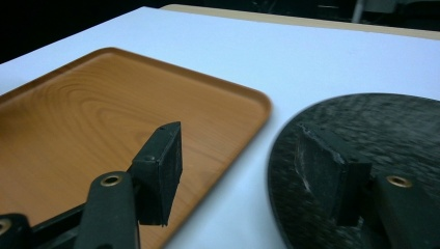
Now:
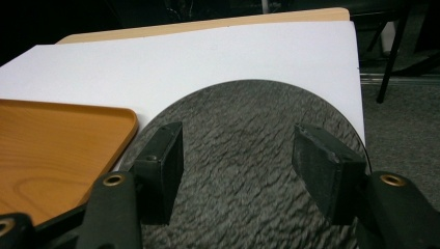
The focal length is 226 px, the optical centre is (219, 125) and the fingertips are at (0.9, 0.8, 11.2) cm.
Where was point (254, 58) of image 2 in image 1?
[412, 73]
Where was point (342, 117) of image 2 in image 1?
out of view
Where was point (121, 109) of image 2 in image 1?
[253, 90]
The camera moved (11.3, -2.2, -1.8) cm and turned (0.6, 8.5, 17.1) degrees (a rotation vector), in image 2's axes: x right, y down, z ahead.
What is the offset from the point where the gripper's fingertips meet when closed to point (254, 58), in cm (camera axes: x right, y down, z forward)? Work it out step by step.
Match in image 1: (412, 73)
Lens distortion: small
Corrected for the turn = (412, 73) rotated by (-0.6, -8.5, -17.1) degrees = (340, 36)
Shift in x = 340 - 254 = 86 px
Pixels from centre = 340 - 219 = 121 px
Depth = (focal length · move right - pixels from centre · move ahead) / shift = (226 · 11.3 - 121 · (-1.8)) / 86 = (2553.8 - (-217.8)) / 86 = 2771.6 / 86 = 32.2 cm
Right of the camera = (x - centre x) · depth / focal length = (254 - 219) · 32.2 / 226 = 5.0 cm
Down from the camera = (y - centre y) · depth / focal length = (58 - 125) · 32.2 / 226 = -9.5 cm
Offset = (right, down, depth) - fingertips = (5.0, -9.5, 32.2) - (0.9, 0.8, 11.2) = (4.1, -10.3, 21.0) cm
Between the fingers? no
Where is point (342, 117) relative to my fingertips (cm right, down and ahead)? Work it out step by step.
Match in image 1: out of view, so can't triangulate
Estimated depth ≈ 18.9 cm
Right of the camera = (x - centre x) · depth / focal length = (342 - 219) · 18.9 / 226 = 10.3 cm
Down from the camera = (y - centre y) · depth / focal length = (117 - 125) · 18.9 / 226 = -0.7 cm
Offset = (right, down, depth) - fingertips = (10.3, -0.7, 18.9) - (0.9, 0.8, 11.2) = (9.4, -1.5, 7.7) cm
Between the fingers? no
